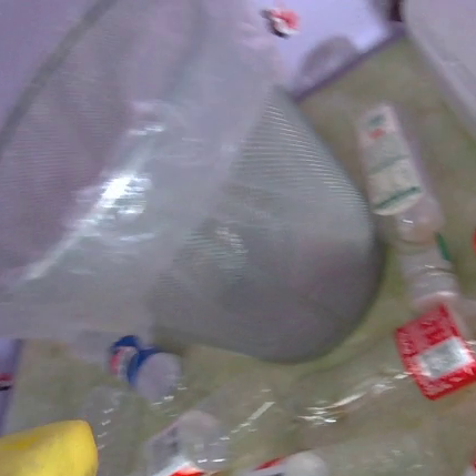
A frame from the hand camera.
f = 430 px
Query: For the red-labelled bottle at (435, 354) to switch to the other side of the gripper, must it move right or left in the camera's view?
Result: left
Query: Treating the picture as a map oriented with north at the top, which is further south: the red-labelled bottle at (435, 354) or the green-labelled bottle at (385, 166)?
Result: the red-labelled bottle
